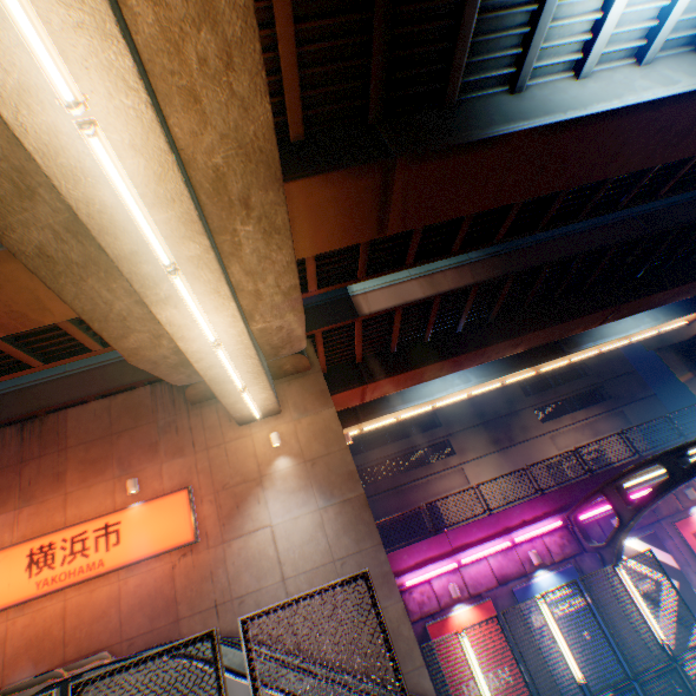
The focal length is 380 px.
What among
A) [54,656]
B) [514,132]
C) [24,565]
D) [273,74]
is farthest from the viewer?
[24,565]

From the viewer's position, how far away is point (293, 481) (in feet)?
39.2

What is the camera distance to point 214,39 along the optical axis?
4521mm

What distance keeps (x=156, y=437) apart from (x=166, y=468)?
1224mm

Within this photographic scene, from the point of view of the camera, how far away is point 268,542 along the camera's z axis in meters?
11.1

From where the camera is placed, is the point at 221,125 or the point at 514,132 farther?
the point at 514,132

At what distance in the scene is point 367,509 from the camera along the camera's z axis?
11574mm

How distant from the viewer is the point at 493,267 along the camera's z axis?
652 inches

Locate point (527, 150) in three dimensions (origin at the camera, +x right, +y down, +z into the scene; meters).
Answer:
(4.10, -4.50, 8.86)

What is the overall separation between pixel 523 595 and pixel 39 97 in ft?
59.9

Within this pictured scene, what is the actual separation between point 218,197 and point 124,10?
2.46m

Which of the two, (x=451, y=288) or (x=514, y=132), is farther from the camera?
(x=451, y=288)

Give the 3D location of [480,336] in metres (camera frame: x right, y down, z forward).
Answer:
(6.52, -0.53, 18.84)

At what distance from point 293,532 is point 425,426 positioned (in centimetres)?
3025

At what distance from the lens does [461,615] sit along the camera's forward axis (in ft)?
44.7

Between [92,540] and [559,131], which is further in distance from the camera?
[92,540]

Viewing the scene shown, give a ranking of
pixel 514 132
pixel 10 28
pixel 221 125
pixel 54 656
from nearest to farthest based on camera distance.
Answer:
pixel 10 28
pixel 221 125
pixel 514 132
pixel 54 656

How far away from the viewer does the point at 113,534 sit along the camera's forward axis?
1093 cm

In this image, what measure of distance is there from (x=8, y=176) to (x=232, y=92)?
3.16 m

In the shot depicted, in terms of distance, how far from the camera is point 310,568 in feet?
35.3

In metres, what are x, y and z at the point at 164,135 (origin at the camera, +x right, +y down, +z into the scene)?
(-2.24, -2.59, 4.60)

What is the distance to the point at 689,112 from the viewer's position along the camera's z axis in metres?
9.66

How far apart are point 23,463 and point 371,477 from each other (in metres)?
29.5
